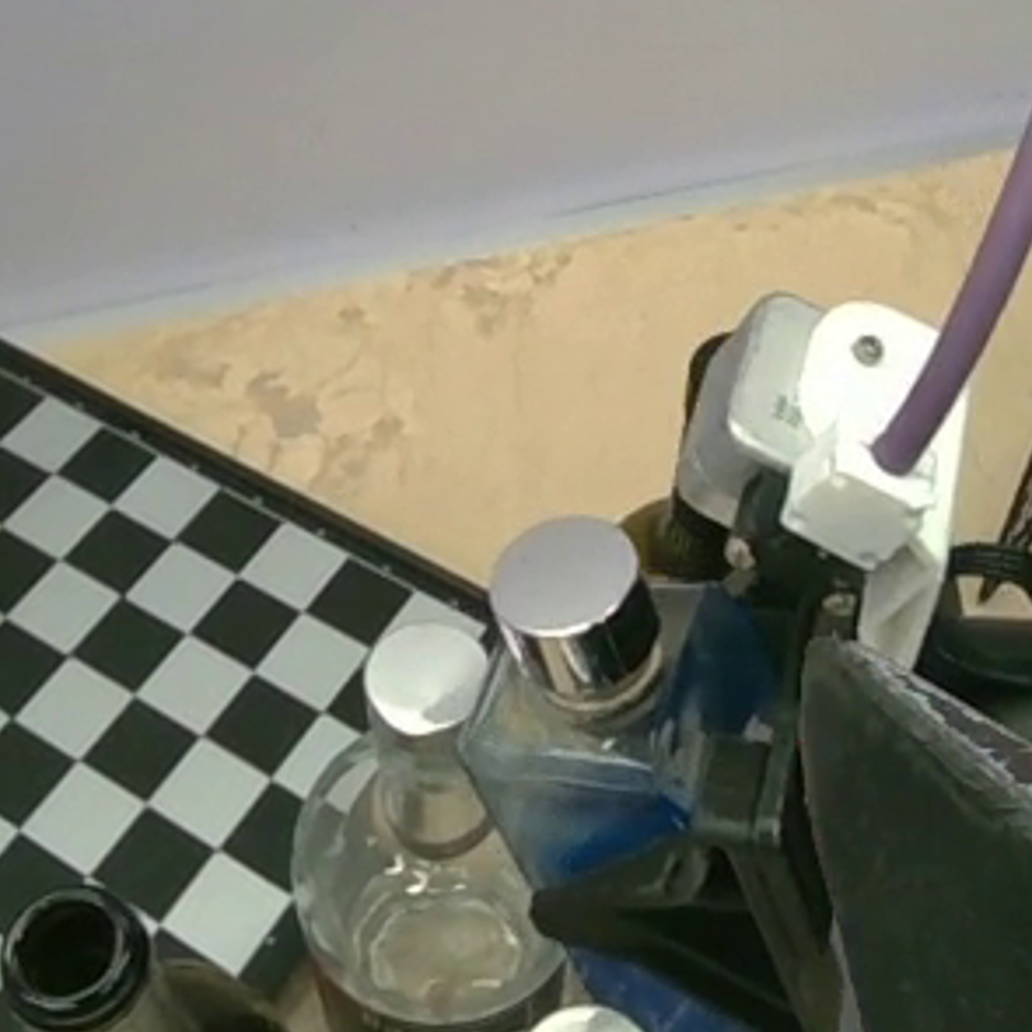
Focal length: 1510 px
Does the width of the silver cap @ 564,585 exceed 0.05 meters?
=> no
